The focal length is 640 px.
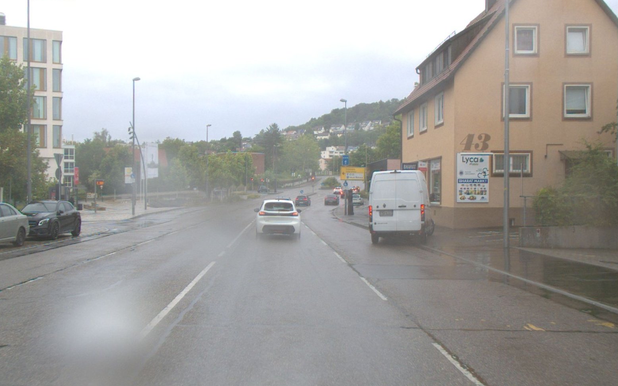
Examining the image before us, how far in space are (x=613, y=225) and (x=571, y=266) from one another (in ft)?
8.68

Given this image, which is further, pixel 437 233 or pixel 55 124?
pixel 55 124

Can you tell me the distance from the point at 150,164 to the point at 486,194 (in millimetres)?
55138

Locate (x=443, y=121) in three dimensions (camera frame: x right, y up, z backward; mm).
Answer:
(6751, 3393, -32348)

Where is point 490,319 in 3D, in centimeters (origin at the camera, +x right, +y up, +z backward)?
(240, -160, -854)

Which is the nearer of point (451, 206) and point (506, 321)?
point (506, 321)

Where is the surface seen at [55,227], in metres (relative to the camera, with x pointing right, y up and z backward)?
(-9.82, -1.27, -24.62)

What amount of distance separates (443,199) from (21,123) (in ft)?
72.5

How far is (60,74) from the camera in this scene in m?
79.1

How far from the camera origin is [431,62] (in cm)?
3762

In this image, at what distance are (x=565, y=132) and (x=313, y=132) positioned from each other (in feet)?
101

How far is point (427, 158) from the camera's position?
117ft

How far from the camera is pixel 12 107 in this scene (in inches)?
1265

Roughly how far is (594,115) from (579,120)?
2.38 ft

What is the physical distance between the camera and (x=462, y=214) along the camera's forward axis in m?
30.5

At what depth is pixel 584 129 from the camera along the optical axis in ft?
101

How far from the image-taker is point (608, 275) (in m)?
23.2

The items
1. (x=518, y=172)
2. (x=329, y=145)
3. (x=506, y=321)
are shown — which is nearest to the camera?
(x=506, y=321)

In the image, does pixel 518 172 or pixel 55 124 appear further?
pixel 55 124

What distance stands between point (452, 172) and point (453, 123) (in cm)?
221

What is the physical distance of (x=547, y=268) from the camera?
2131 cm

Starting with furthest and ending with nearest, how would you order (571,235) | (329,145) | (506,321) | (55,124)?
(55,124) → (329,145) → (571,235) → (506,321)

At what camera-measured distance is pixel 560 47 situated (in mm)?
30666
